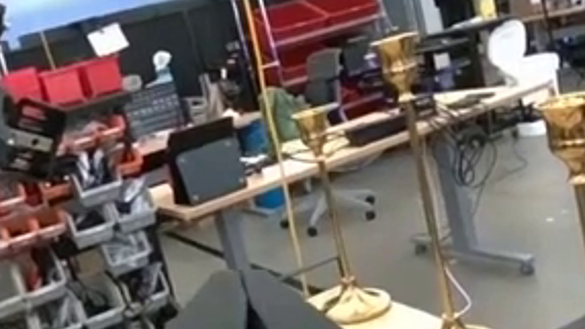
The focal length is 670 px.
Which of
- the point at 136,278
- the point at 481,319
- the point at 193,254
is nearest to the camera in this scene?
the point at 136,278

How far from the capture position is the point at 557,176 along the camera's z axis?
4.340m

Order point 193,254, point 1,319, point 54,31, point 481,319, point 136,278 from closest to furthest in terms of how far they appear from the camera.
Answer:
point 1,319, point 136,278, point 481,319, point 193,254, point 54,31

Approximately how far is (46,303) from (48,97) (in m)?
0.719

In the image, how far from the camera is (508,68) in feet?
18.412

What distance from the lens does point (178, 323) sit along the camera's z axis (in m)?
0.081

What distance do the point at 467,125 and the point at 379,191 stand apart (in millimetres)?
1843

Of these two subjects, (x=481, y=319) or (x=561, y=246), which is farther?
(x=561, y=246)

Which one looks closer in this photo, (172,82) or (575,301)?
(575,301)

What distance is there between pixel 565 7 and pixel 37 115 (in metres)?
6.407

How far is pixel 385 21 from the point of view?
5.953m

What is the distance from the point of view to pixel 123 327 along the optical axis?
90.43 inches

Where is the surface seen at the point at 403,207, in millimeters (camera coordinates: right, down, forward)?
(678, 278, 4414)

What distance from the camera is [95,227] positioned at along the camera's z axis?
2237 mm

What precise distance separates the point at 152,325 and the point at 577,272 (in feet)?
5.863

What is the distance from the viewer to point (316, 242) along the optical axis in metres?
4.111

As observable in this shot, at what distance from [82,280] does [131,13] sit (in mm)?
3370

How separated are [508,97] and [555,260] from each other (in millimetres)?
750

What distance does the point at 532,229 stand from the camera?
359.5 centimetres

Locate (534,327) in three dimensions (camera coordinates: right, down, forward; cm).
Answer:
(86.3, 60.2, 259.0)

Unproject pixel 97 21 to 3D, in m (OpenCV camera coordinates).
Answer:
(-1.557, -1.138, 5.086)

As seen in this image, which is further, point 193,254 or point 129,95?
point 193,254

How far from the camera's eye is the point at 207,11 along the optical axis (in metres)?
5.493
